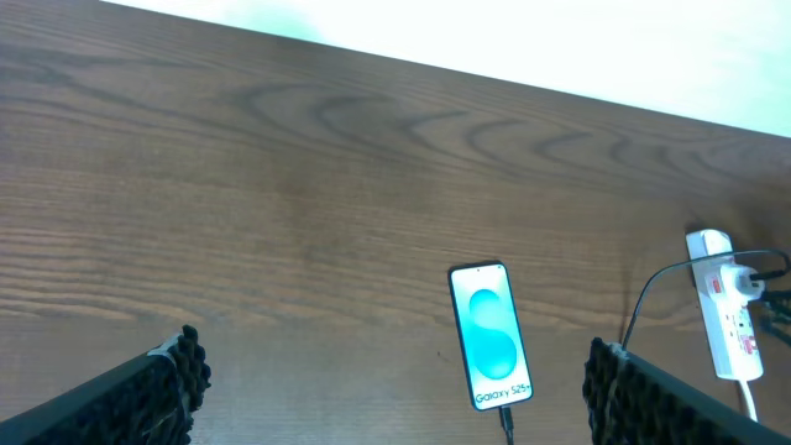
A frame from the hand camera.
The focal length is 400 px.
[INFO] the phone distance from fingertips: 0.395 metres
